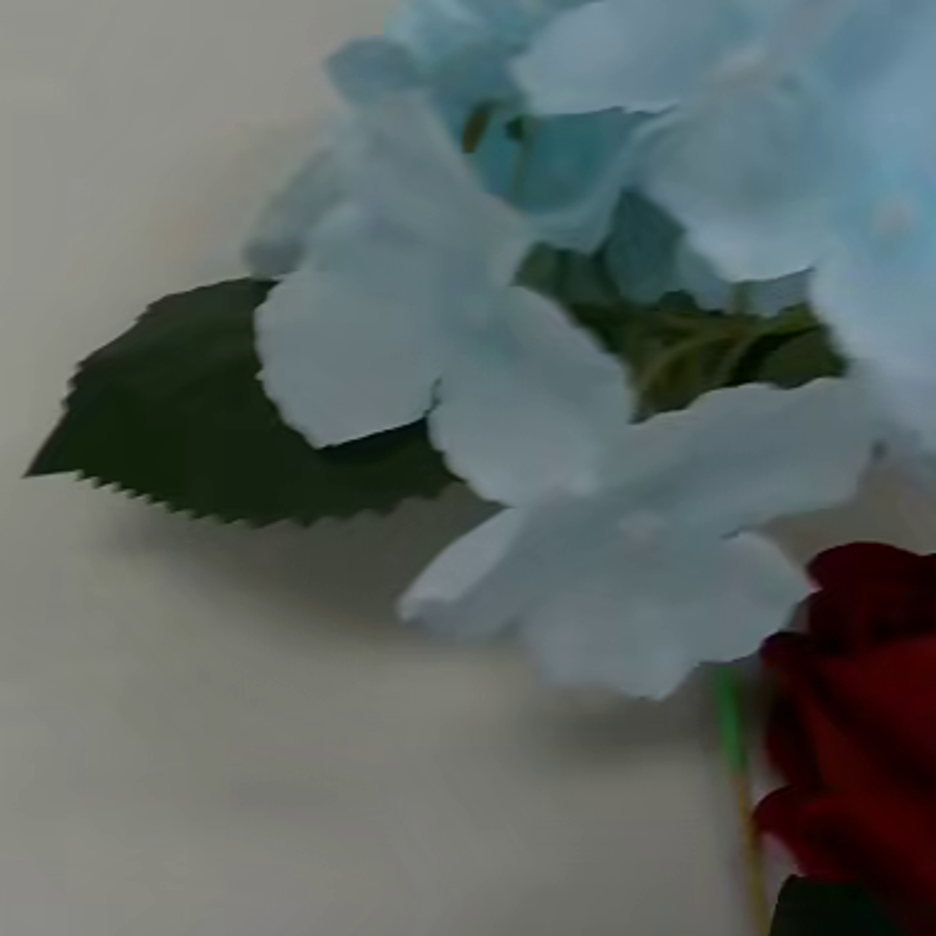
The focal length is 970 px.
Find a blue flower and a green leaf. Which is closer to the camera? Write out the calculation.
Blue flower: pixel (663, 559), depth: about 13.3 cm
Green leaf: pixel (183, 406), depth: about 15.6 cm
Depths: 13.3 < 15.6
Closer to the camera: blue flower
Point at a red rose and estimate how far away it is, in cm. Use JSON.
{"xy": [850, 722], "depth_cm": 15.8}
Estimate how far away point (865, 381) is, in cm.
10.7
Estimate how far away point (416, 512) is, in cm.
20.6
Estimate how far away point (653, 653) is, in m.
0.145
